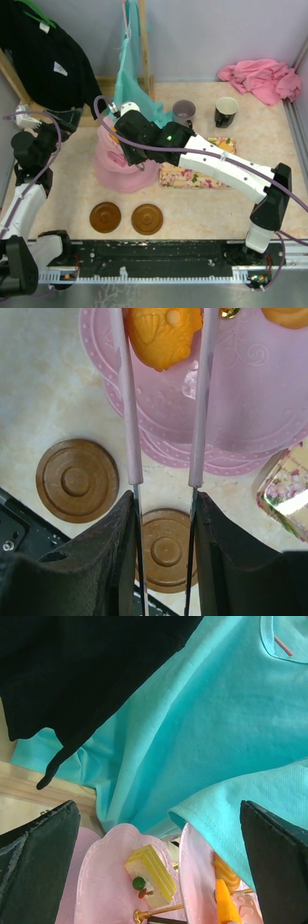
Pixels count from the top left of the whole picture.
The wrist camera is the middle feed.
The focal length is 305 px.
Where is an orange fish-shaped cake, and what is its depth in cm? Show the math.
Pixel: (163, 322)
Edges: (125, 327), (201, 327)
Span in pixels = 201 - 125 = 76 px
Physical span: about 3.3 cm
Depth = focal length * physical span / span in pixels = 305 * 3.3 / 76 = 13.2 cm
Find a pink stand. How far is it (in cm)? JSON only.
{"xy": [245, 403], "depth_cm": 16.4}
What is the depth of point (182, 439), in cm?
16.8
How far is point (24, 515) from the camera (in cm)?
41.2
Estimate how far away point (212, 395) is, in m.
0.165
